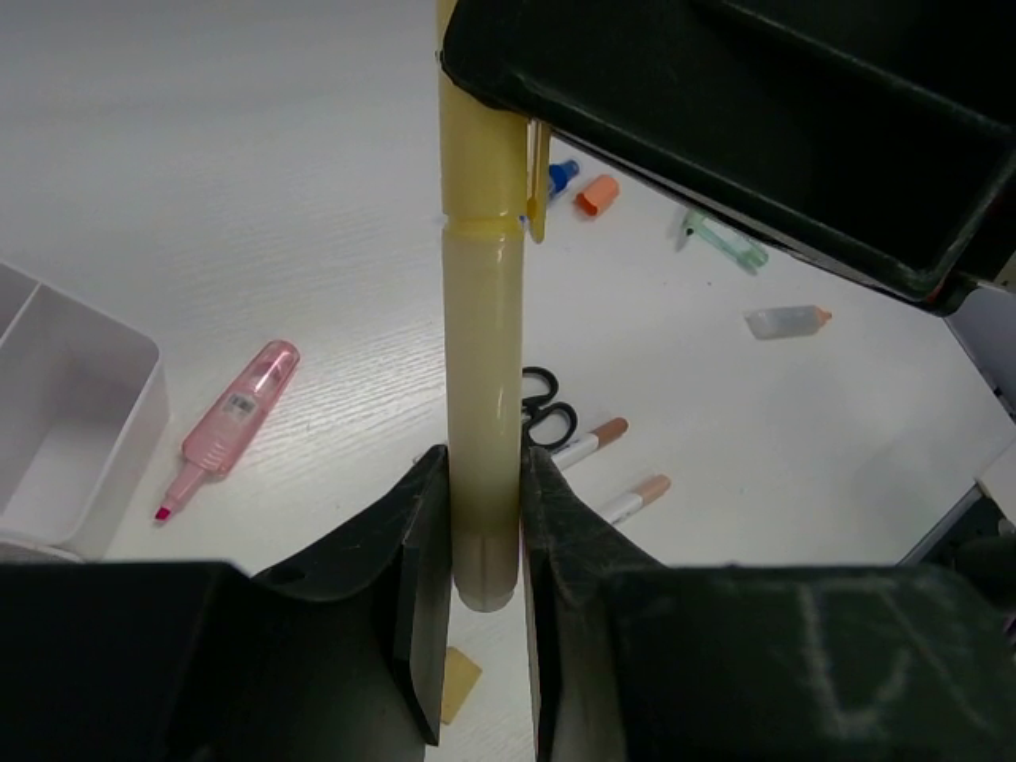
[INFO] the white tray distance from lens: 312 millimetres
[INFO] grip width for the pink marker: 26 millimetres
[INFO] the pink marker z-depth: 320 millimetres
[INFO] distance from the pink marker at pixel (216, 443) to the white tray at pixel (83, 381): 73 millimetres
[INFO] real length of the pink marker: 115 millimetres
